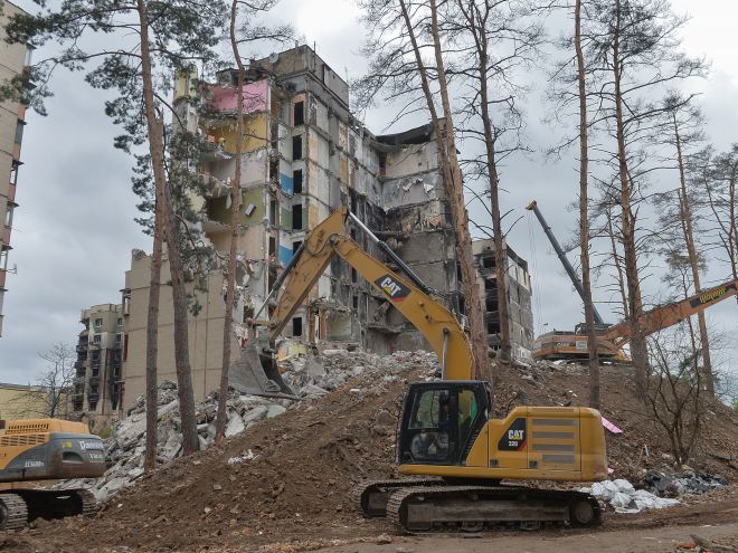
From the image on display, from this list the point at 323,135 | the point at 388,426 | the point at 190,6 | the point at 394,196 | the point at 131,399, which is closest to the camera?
the point at 388,426

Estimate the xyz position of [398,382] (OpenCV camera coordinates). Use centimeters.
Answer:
(75, 270, 1765)

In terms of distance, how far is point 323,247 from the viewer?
1566cm

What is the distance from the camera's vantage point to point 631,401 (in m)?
18.5

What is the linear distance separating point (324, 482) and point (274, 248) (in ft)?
118

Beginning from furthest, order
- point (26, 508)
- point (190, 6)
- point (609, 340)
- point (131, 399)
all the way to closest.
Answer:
1. point (131, 399)
2. point (609, 340)
3. point (190, 6)
4. point (26, 508)

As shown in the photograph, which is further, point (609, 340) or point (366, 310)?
point (366, 310)

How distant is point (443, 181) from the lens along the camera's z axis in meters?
17.1

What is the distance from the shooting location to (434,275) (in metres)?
60.0

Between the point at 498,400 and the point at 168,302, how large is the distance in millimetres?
29535

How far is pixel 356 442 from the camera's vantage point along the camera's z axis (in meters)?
13.5

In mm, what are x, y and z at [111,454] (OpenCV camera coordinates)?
(-6866, 4735, 18606)

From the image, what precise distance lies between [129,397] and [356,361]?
2070cm

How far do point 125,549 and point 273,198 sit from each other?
4001 cm

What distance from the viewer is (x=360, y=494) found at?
10.6m

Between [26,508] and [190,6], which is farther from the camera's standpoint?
[190,6]

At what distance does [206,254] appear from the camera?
19780 mm

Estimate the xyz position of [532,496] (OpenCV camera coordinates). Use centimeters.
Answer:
(230, 309, 974)

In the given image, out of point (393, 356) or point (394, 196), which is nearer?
point (393, 356)

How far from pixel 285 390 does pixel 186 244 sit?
6036 millimetres

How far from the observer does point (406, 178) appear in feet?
205

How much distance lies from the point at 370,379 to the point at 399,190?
146 ft

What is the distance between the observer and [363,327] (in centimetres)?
5345
